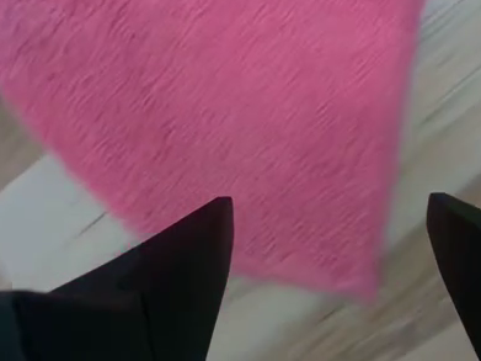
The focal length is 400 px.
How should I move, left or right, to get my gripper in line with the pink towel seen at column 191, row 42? My answer: left.
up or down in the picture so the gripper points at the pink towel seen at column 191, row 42 Move the hand up.
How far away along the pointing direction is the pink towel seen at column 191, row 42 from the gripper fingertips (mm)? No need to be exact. 33 millimetres from the fingertips.
